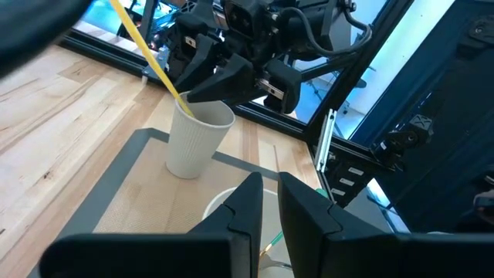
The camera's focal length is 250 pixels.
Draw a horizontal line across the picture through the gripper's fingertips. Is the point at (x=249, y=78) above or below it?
above
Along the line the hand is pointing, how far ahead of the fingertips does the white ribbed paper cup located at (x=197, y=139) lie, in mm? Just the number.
219
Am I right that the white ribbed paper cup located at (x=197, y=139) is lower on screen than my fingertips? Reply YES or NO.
NO
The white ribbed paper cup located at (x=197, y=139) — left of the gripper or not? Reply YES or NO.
YES
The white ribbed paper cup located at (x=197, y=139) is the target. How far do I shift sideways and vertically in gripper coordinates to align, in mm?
80 left; 56 down
